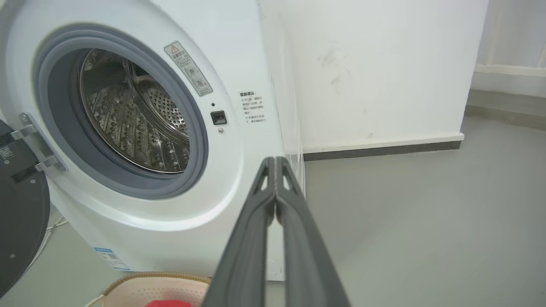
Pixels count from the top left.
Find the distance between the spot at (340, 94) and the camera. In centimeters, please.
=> About 86.7 centimeters
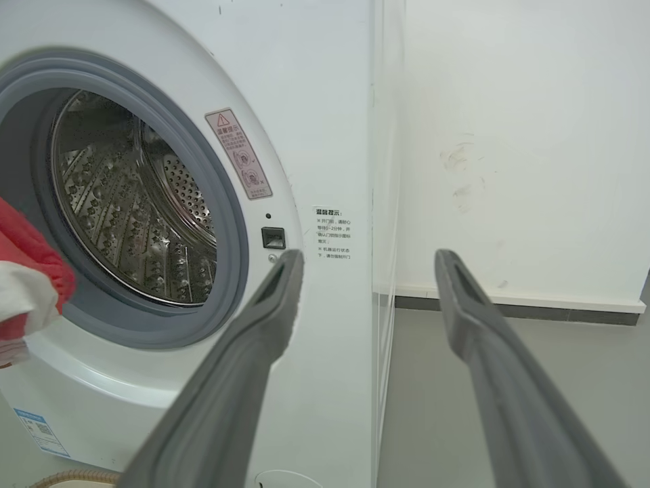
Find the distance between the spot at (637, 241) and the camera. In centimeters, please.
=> About 74.7 centimeters
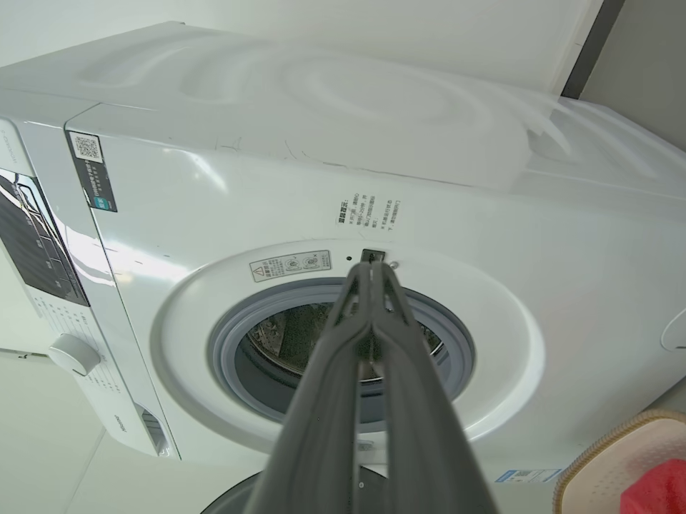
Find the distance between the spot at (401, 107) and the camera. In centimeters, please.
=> About 42.3 centimeters
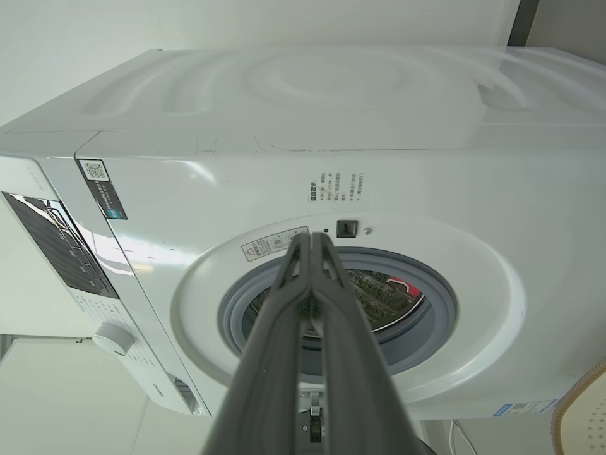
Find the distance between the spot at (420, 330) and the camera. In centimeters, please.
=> About 52.6 centimeters
